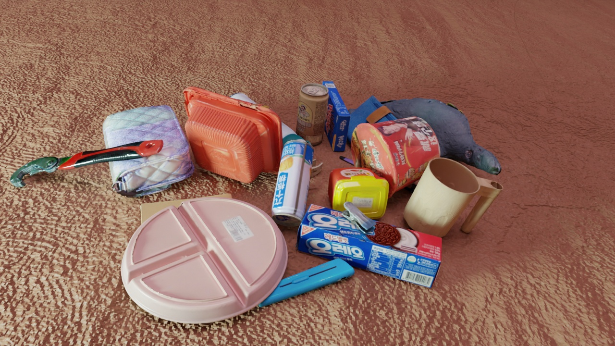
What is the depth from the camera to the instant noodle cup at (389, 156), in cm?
77.8
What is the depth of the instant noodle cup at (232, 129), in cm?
76.2
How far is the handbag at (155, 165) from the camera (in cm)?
78.3
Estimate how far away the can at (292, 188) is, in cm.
71.8
